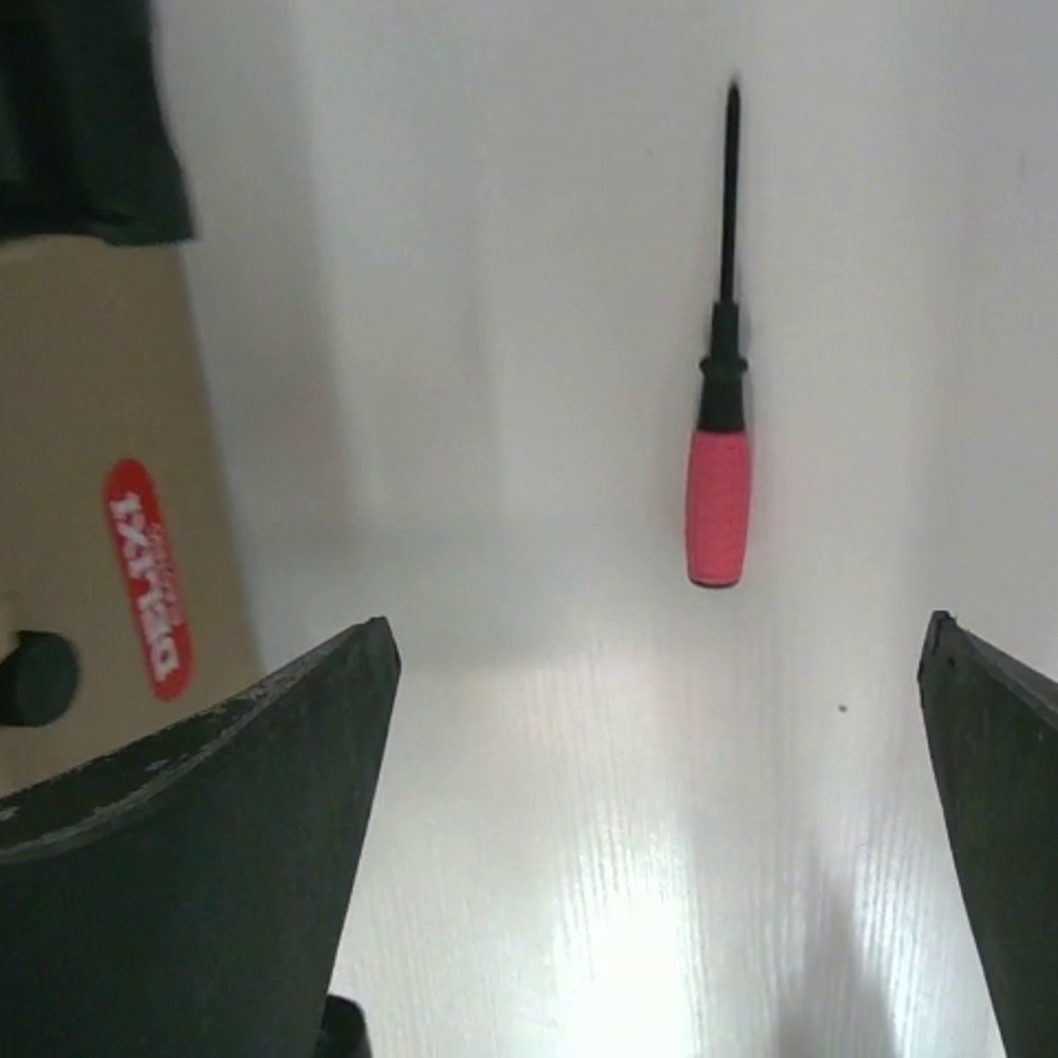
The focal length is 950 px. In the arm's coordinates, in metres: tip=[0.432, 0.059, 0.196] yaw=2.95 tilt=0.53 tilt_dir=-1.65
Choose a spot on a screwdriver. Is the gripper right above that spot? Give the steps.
Screwdriver: pixel (719, 441)
Spot straight below the gripper: (694, 385)
Error right in the picture: about 0.008 m
Error up in the picture: about -0.017 m
Picture right, in the arm's axes = (cos(yaw), sin(yaw)) = (cos(2.95), sin(2.95)) = (-0.982, 0.190)
Picture up, in the arm's axes = (-sin(yaw), cos(yaw)) = (-0.190, -0.982)
Move = error right * picture right + error up * picture up = 0.008 * (-0.982, 0.190) + (-0.017) * (-0.190, -0.982) = (-0.005, 0.018) m
Goal = tip + move = (0.432, 0.059) + (-0.005, 0.018) = (0.427, 0.077) m
Length of the move = sqrt((-0.005)^2 + 0.018^2) = 0.019 m
Lined up (within 0.02 m)? 0.019 < 0.02, so yes
